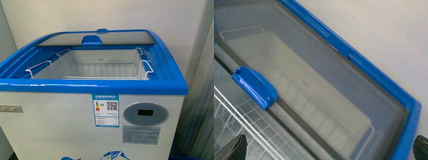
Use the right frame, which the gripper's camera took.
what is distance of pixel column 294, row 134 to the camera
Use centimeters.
31.4cm
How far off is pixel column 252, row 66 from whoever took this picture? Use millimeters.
395mm
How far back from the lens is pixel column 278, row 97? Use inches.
14.3in
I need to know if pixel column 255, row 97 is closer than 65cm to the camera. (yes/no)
yes
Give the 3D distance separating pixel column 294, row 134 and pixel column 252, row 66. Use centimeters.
16.6cm
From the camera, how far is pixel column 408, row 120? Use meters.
0.515m
